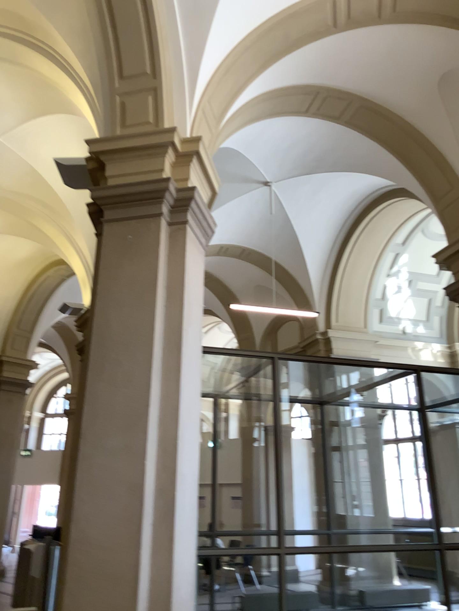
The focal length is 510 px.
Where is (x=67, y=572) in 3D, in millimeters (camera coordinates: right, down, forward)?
(-1144, 1884, 3545)

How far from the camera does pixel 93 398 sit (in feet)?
13.0

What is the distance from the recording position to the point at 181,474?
3.80 m

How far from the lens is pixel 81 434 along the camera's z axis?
386 cm

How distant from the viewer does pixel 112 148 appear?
4641mm

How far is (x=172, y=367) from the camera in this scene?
13.4 ft

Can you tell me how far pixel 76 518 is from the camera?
362cm

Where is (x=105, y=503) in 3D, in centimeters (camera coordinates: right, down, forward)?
(-90, 143, 362)

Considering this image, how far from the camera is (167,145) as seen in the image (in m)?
4.62

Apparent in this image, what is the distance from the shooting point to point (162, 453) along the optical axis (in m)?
3.81

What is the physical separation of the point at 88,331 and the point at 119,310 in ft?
1.10

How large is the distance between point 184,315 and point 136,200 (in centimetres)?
112

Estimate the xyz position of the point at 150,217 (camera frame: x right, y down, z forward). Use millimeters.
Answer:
(-700, -761, 4445)

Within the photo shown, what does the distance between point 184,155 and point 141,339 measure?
181 centimetres

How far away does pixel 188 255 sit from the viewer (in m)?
4.59

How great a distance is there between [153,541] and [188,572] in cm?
37
